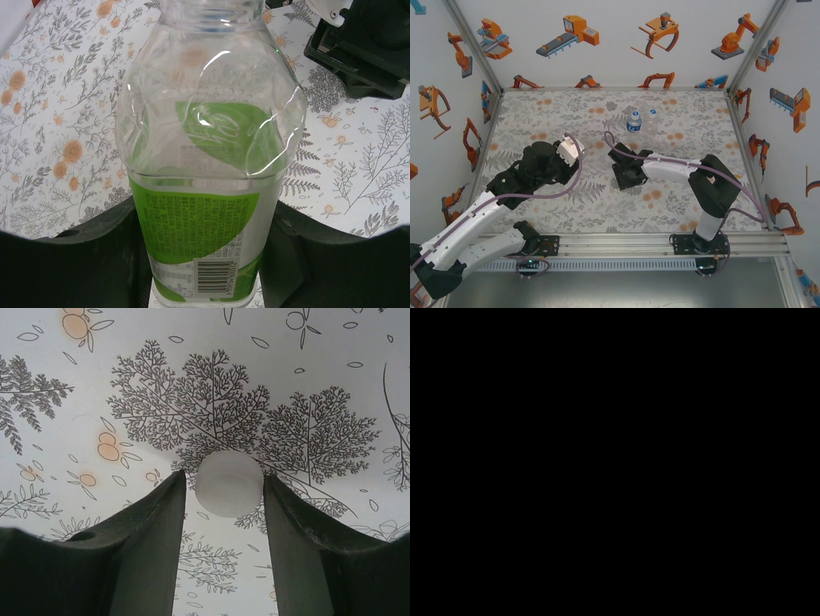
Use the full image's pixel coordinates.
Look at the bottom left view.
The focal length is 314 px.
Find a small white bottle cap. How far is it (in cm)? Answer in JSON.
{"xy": [228, 485], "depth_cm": 14.1}
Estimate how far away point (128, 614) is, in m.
0.07
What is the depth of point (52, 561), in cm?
4.2
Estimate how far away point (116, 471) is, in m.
0.16
